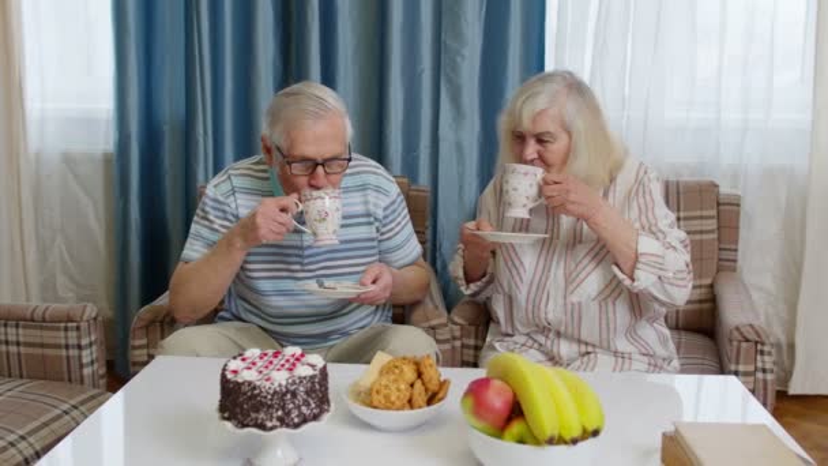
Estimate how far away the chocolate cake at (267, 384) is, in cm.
115.8
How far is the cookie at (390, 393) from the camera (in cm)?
130.8
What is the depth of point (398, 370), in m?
1.338
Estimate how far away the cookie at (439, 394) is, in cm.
133.6
